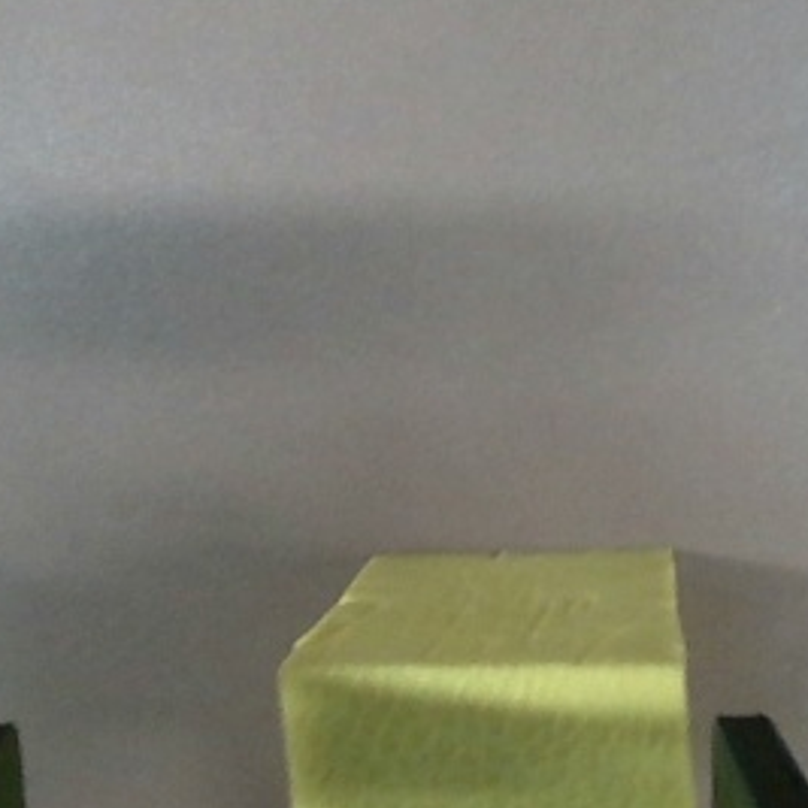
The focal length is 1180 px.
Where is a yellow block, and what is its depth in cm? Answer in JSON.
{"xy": [485, 715], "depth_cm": 16.9}
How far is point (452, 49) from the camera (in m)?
0.23
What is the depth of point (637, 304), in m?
0.22
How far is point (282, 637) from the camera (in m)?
0.24
